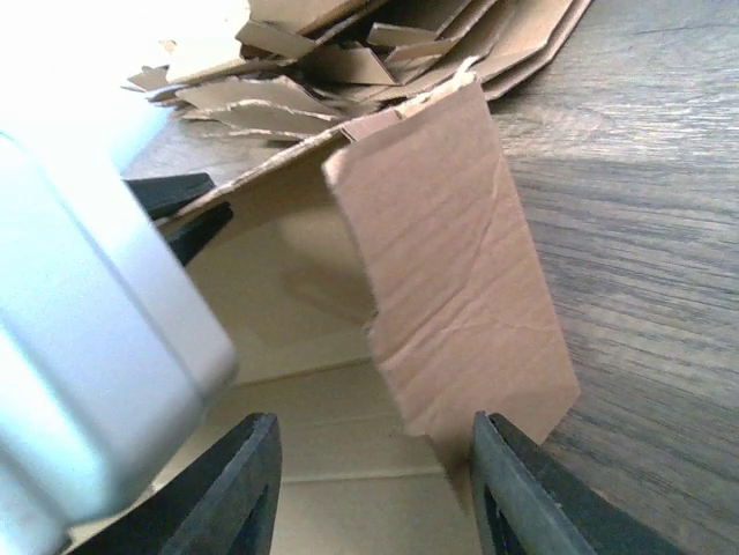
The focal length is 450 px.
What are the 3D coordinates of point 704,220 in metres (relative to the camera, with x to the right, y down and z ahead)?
(0.118, -0.020, 0.156)

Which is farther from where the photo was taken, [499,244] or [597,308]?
[597,308]

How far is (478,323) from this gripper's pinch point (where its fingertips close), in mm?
36

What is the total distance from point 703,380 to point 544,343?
0.052 metres

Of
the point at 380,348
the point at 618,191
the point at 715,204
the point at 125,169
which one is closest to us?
the point at 380,348

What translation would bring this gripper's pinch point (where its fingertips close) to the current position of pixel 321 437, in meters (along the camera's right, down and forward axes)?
(-0.021, 0.033, 0.095)

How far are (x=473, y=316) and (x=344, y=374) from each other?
0.360ft

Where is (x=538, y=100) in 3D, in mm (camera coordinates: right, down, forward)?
(92, -95, 241)

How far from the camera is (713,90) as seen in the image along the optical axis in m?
0.185

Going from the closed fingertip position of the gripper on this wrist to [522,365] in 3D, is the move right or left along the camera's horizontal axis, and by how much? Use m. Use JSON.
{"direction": "right", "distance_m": 0.038}

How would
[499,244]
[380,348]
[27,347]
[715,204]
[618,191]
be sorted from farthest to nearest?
[618,191], [715,204], [499,244], [380,348], [27,347]

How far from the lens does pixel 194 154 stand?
0.493 m

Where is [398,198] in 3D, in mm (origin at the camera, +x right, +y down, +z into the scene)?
(6, -16, 91)

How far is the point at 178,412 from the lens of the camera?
0.051 metres

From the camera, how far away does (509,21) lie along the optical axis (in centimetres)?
28.7

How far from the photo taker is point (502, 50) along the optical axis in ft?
0.897

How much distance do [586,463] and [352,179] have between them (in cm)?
11.2

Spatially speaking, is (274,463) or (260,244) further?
(260,244)

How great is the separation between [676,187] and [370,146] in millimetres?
143

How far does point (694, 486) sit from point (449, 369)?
78 mm

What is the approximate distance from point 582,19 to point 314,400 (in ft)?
0.859

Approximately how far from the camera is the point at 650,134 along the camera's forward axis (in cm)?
18.9

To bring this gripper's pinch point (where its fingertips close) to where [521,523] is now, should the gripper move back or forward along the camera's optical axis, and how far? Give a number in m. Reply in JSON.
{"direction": "back", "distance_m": 0.026}

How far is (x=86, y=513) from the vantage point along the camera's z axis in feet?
0.152

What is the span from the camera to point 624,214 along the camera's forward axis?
174mm

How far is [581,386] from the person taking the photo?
0.479ft

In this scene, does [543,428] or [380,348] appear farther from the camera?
[543,428]
